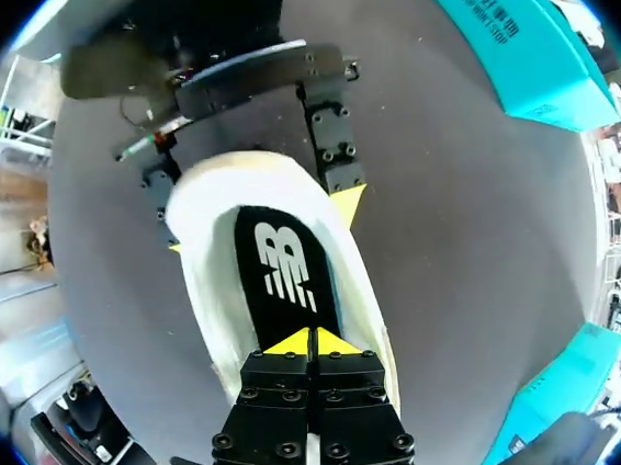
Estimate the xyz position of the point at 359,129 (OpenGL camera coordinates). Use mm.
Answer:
(40, 85, -176)

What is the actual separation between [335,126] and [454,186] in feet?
0.455

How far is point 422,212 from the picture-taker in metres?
0.177

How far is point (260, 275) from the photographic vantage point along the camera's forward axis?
0.419ft

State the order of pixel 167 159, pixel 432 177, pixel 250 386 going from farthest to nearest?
pixel 432 177
pixel 167 159
pixel 250 386

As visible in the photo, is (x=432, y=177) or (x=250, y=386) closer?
(x=250, y=386)

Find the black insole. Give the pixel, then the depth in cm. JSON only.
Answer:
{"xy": [282, 264], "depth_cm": 12.6}

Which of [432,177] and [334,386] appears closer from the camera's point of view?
[334,386]

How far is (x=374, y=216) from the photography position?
0.177m

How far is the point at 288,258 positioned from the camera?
0.125 metres

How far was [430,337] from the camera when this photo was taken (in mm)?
180

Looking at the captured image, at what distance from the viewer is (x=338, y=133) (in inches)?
4.21

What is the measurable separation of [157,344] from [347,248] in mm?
224

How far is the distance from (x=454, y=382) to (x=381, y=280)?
166 mm

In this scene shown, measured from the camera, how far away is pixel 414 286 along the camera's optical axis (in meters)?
0.179

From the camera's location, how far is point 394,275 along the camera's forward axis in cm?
17.8

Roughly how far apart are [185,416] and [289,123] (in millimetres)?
336

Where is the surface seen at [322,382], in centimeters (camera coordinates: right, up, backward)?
(0.4, -5.3, -6.9)
